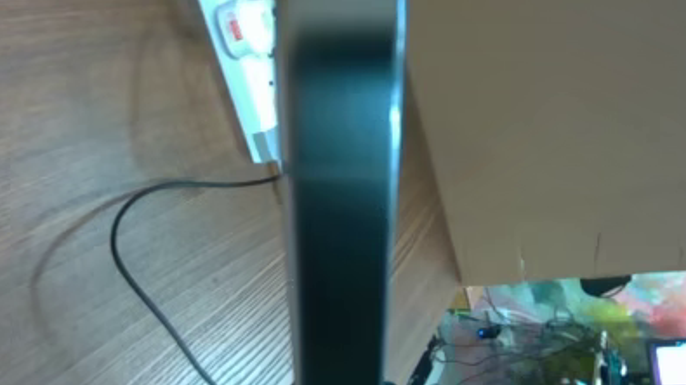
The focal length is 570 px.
Measured in 3D, the distance from point [179, 130] to point [547, 233] is 62.4 cm.
Looking at point [547, 233] and point [179, 130], the camera sits closer to point [179, 130].
The distance between the lens and point [610, 28] is 73.0 cm.
Between point [268, 71] and point [577, 264], the one lying at greater depth is point [577, 264].
Measured in 3D, the distance from point [577, 264] to point [219, 267] is 61.4 cm.
In this photo, of point [219, 267] and point [488, 70], the one closer to the camera is point [219, 267].
